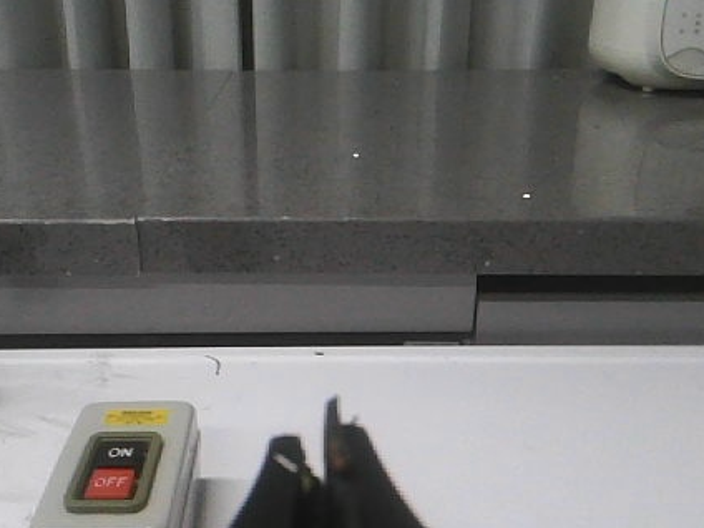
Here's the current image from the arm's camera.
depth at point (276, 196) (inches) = 22
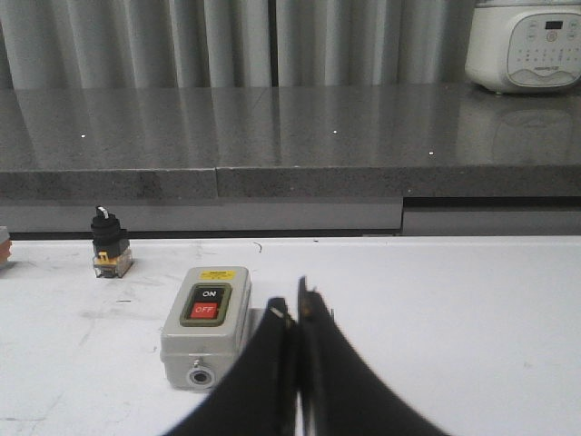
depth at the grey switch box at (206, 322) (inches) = 13
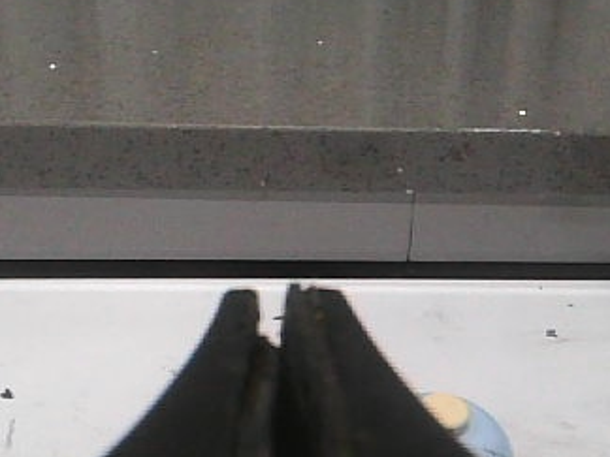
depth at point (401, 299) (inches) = 21
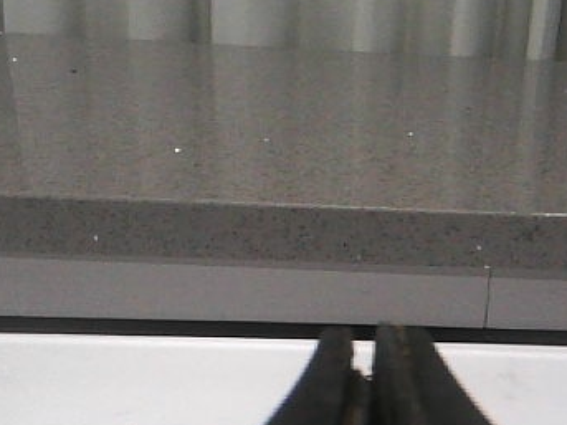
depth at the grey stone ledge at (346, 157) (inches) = 24
